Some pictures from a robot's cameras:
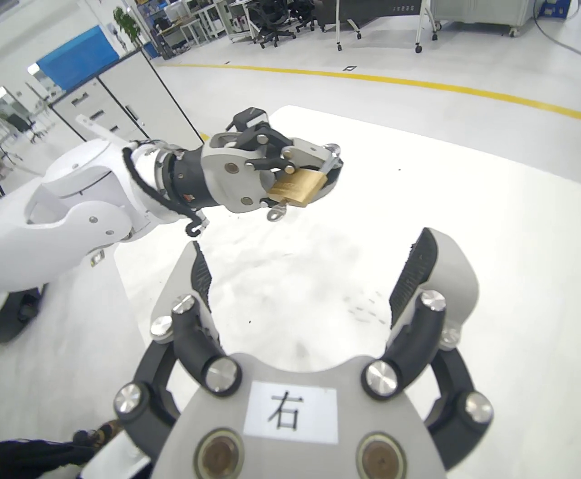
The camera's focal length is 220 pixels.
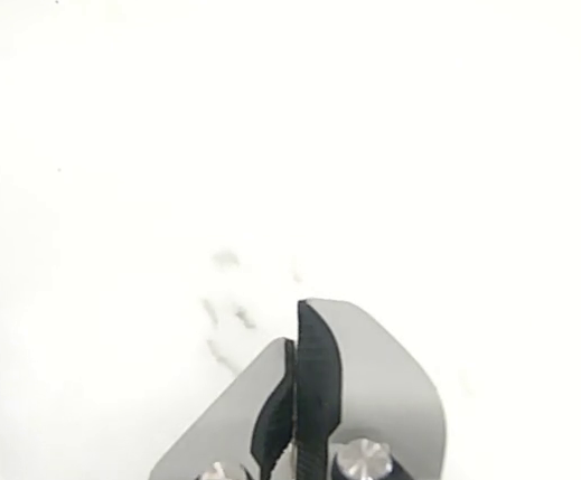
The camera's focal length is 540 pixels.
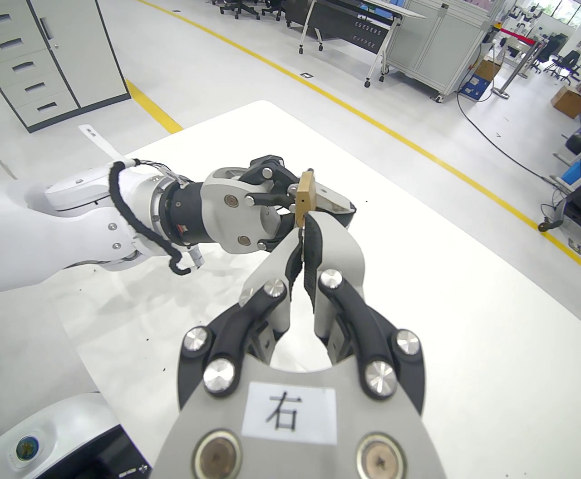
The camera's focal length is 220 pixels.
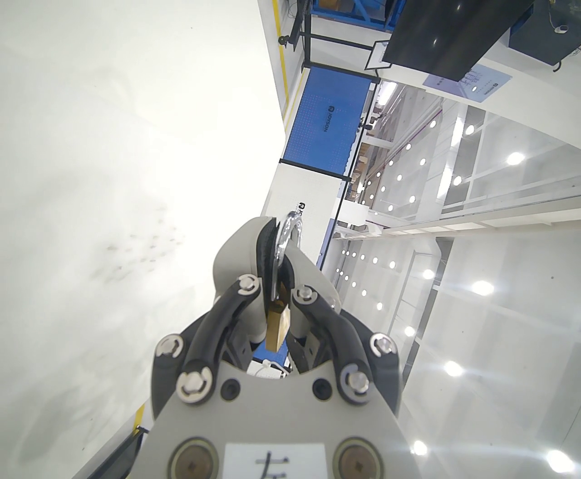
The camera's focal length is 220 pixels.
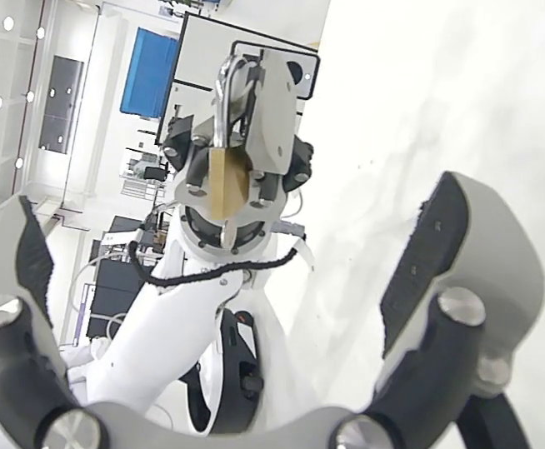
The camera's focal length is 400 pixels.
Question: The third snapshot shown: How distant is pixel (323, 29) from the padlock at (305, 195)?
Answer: I get 3.818 meters.

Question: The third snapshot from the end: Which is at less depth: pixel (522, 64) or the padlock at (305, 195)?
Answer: The padlock at (305, 195) is closer.

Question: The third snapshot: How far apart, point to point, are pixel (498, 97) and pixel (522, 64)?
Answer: About 0.750 meters.

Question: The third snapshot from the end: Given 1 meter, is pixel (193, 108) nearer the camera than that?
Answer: no

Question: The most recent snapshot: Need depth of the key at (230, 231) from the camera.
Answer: About 0.271 meters.

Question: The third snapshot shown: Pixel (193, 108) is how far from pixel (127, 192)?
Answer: ~2.150 meters

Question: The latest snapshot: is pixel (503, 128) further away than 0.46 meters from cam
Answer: no

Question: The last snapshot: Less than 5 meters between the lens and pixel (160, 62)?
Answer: yes

